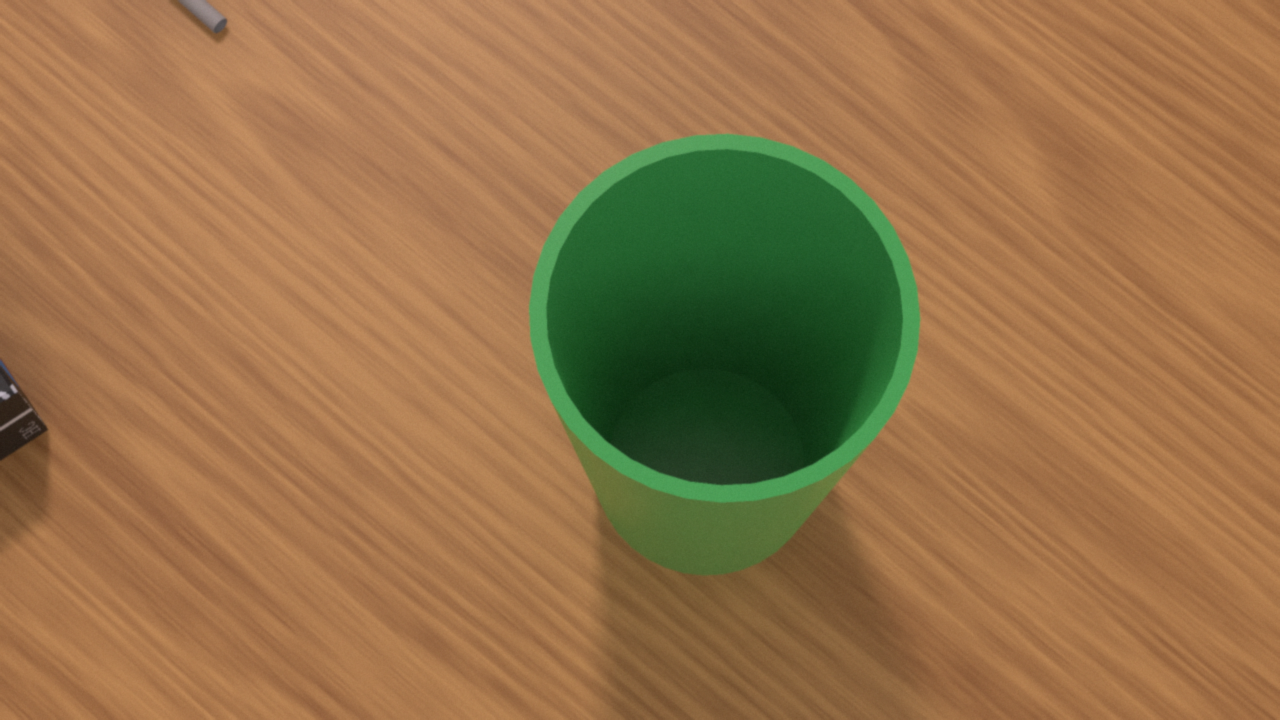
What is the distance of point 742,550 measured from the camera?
1.472 ft

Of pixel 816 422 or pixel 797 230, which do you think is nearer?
pixel 797 230

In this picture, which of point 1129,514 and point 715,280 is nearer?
point 715,280

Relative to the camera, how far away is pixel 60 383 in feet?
1.619

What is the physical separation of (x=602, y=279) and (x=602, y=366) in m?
0.032

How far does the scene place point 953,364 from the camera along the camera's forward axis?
49.6 centimetres

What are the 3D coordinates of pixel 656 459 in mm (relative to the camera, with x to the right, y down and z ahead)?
(4, 21, 485)

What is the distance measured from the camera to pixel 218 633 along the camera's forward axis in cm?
47.6

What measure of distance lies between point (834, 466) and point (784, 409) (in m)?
0.101

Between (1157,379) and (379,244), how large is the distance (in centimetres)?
17.3

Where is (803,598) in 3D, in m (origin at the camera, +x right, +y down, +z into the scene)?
(0.034, 0.050, 0.480)

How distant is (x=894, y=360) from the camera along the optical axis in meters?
0.397

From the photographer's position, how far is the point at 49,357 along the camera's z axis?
0.495m

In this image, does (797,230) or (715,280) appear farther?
(715,280)

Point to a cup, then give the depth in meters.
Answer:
(721, 342), 0.479 meters

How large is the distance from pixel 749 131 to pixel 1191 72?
0.102 meters

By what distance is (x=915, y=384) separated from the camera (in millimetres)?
495

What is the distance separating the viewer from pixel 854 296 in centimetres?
42.4
